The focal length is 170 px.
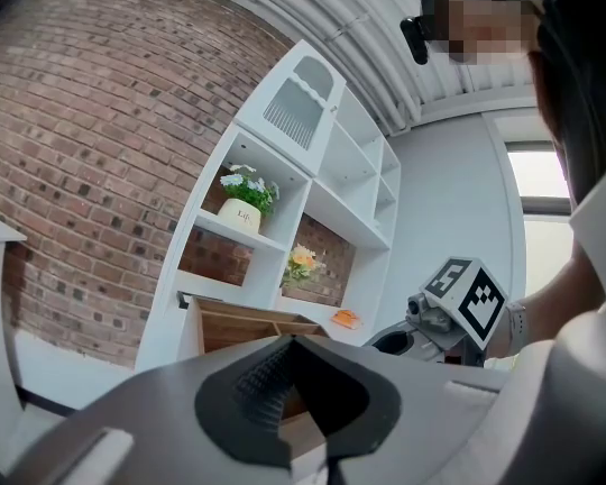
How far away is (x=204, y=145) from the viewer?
595 mm

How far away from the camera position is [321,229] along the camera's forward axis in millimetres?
1047

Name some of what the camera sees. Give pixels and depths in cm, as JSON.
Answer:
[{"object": "box", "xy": [236, 327], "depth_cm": 17.3}]

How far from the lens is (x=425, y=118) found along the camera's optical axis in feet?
4.329

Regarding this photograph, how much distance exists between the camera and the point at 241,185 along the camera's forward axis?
44.6cm

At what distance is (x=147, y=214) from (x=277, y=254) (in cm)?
50.3

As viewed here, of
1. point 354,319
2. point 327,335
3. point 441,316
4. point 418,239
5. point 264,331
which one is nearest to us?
point 441,316

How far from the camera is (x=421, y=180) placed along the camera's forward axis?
51.19 inches

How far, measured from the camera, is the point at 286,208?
0.564 m

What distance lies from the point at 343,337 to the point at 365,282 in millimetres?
427

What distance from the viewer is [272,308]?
1.499 feet

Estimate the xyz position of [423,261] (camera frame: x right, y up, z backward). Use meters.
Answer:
(0.873, -0.123, -1.087)

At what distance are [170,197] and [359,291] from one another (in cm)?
110.5

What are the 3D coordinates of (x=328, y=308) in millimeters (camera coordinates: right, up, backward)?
(153, -388, -954)

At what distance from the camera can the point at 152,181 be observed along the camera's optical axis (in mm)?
476

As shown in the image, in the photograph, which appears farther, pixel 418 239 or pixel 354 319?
pixel 418 239

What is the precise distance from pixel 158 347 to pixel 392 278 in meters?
1.370

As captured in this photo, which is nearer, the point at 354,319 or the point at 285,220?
the point at 285,220
